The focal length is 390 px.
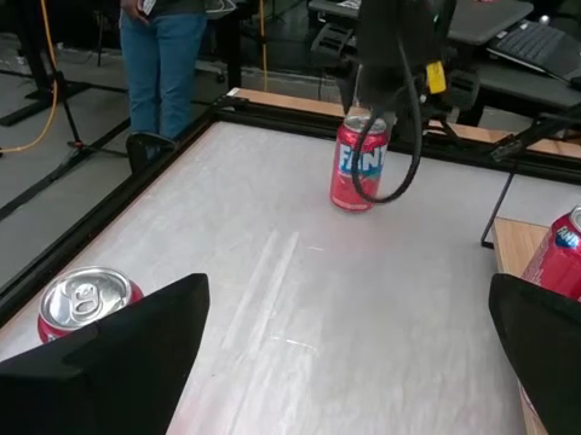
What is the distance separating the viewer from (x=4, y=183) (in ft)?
6.414

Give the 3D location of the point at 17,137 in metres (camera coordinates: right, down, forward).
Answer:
(-1.558, -0.460, 2.304)

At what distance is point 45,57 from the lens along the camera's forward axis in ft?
8.757

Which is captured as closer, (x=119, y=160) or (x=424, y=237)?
(x=424, y=237)

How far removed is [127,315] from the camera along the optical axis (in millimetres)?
79

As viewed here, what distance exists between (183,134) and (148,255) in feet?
0.886

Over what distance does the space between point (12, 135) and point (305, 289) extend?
2.537 metres

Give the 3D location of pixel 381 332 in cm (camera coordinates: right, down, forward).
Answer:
(9.3, 11.7, 39.0)

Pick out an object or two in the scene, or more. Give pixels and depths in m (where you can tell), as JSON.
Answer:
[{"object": "looping cable", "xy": [403, 134]}, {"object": "red can", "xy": [357, 163], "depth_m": 0.461}]

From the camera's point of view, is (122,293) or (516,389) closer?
(122,293)

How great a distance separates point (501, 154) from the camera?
641mm

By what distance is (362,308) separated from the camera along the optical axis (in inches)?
16.25

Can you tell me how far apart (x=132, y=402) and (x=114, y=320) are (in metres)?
0.015

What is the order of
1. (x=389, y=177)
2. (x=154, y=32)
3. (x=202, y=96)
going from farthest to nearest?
(x=202, y=96), (x=154, y=32), (x=389, y=177)

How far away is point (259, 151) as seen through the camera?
659mm

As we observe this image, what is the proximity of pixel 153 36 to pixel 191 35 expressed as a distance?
0.600 feet

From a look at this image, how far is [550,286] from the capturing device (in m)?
0.266

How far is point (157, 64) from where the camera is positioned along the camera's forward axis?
1.738 m
